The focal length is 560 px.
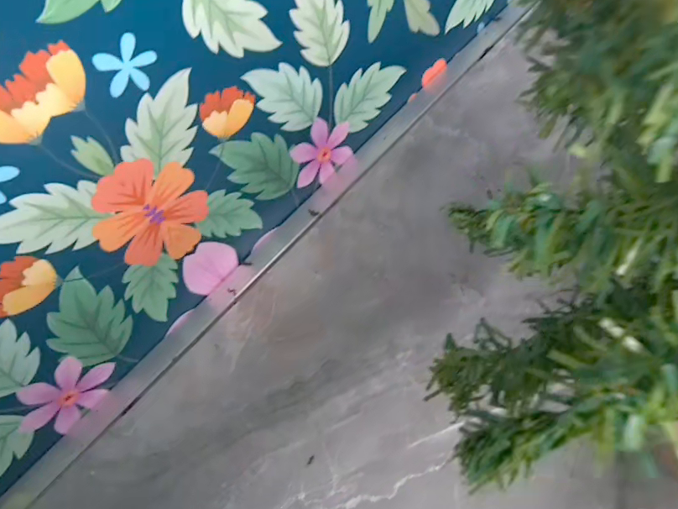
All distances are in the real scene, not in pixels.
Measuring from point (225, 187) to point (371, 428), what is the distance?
201 millimetres

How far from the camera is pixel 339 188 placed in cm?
48.7

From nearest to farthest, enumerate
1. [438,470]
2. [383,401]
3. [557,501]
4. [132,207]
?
1. [557,501]
2. [438,470]
3. [383,401]
4. [132,207]

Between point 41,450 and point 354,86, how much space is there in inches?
13.39

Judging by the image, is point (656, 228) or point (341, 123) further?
point (341, 123)

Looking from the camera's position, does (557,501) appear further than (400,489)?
No

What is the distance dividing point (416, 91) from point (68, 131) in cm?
27.1

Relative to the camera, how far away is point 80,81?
1.201ft

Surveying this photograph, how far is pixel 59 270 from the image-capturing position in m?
0.42

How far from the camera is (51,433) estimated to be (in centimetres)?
47.8

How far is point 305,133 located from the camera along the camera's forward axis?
47.4 cm

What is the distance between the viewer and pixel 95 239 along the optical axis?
42.1 centimetres

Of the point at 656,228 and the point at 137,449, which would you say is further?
the point at 137,449

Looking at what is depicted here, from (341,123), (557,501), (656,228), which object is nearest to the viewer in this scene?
(656,228)

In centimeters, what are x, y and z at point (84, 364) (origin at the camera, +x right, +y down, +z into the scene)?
(-17.0, 7.2, 46.4)

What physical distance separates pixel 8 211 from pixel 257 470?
0.20 meters

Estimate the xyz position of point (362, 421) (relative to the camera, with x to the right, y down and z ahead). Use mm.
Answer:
(19, 101, 379)

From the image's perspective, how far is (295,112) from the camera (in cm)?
45.8

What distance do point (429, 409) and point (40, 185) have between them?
0.26m

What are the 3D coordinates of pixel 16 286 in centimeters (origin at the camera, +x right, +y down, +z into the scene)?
(-18.6, 1.7, 40.8)

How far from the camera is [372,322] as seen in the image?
1.350 feet

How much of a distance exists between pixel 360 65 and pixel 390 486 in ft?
0.99

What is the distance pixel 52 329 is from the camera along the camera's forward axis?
1.432 feet
